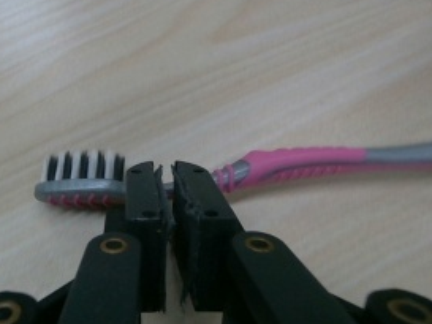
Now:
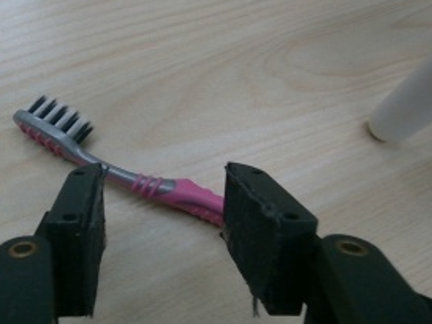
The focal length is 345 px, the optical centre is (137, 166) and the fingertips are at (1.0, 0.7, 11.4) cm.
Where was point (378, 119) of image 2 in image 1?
out of view
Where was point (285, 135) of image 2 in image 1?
[360, 14]
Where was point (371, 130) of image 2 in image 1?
out of view
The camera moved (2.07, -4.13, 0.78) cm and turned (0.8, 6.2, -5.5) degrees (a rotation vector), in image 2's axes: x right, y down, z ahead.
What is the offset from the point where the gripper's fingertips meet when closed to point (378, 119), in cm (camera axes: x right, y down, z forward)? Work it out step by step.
Match in image 1: out of view, so can't triangulate
Estimated depth ≈ 14.3 cm
Right of the camera = (x - centre x) · depth / focal length = (378 - 137) · 14.3 / 345 = 10.0 cm
Down from the camera = (y - centre y) · depth / focal length = (119 - 166) · 14.3 / 345 = -1.9 cm
From the fingertips = (right, down, depth) - fingertips = (10.0, -1.9, 14.3) - (1.0, 0.7, 11.4) = (9.0, -2.6, 2.9) cm
Would closing now pinch that exact spot? no
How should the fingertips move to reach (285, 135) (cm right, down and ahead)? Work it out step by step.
Match in image 1: (360, 14)
Lens distortion: small
Without the rotation = (360, 14) rotated by (-0.8, -6.2, 5.5) degrees = (321, 48)
Parallax in y = 48 - 135 = -87 px
Pixels from centre = 48 - 166 = -118 px
Depth = (focal length · move down - pixels from centre · move ahead) / parallax = (345 · (-4.13) - (-118) · 0.78) / (-87) = (-1424.85 - (-92.04)) / (-87) = -1332.81 / (-87) = 15.3 cm
Right of the camera = (x - centre x) · depth / focal length = (285 - 137) · 15.3 / 345 = 6.6 cm
Down from the camera = (y - centre y) · depth / focal length = (135 - 166) · 15.3 / 345 = -1.4 cm
From the fingertips = (right, down, depth) - fingertips = (6.6, -1.4, 15.3) - (1.0, 0.7, 11.4) = (5.6, -2.1, 3.9) cm
Would closing now pinch that exact spot? no
